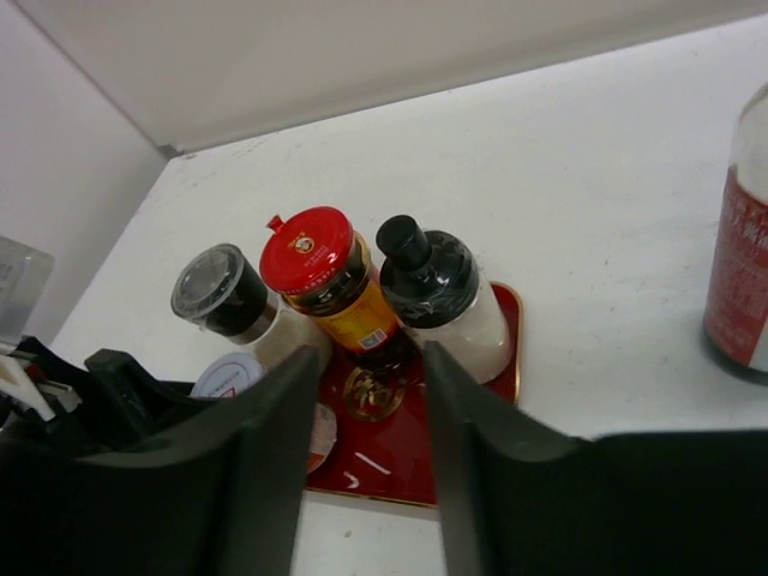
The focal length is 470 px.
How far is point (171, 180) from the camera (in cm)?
76.2
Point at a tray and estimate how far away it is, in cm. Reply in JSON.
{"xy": [379, 459], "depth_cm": 34.3}
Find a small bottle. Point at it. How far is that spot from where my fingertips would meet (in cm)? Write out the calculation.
Where the fingertips would meet: pixel (370, 353), depth ≈ 14.9 cm
Small bottle: pixel (438, 293), depth ≈ 26.4 cm
Ahead = object depth - fingertip depth = 26.4 - 14.9 = 11.5 cm
Right of the fingertips ≈ 3.4 cm
Down from the fingertips ≈ -1.9 cm
Distance = √(ahead² + right² + down²) = √(11.5² + 3.4² + (-1.9)²) = 12.1 cm
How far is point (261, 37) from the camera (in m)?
0.611
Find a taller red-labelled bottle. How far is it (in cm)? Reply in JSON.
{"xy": [737, 300], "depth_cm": 22.3}
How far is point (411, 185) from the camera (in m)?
0.500
